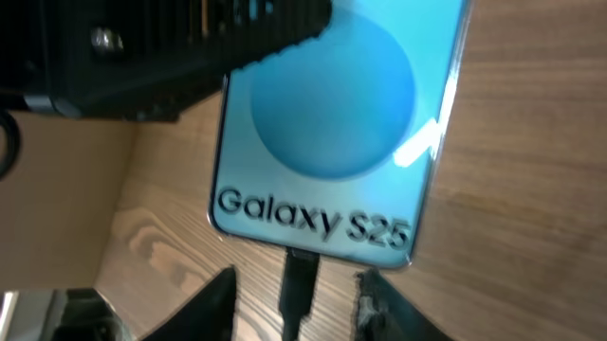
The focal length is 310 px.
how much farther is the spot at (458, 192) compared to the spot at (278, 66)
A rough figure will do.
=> 22 cm
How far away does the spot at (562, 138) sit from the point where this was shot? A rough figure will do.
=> 27 cm
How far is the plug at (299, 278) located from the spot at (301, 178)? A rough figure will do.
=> 4 cm
